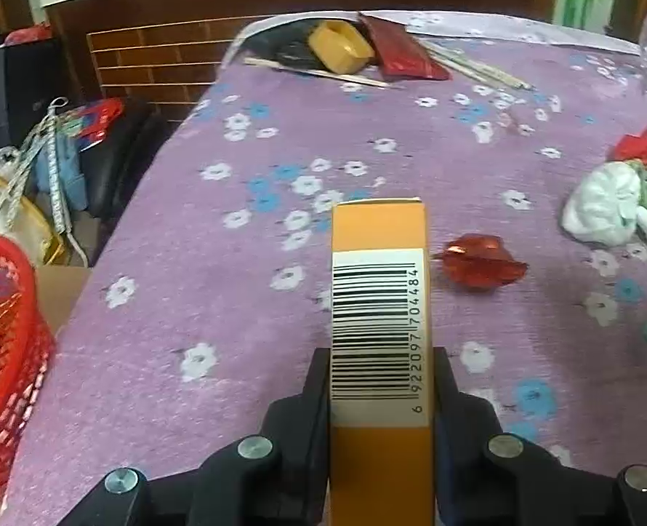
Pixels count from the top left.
Prompt: How far from the camera would you say the surface at (117, 105) is?
Response: 936 mm

Prompt: Is the surface at (61, 434) nearer the camera than the surface at (432, 468) is? True or false?
Response: false

Prompt: Give me the depth of the surface at (500, 315).
Response: 255 mm

Prompt: From where this photo was taken, how far away is the surface at (467, 450)?
Response: 77 mm

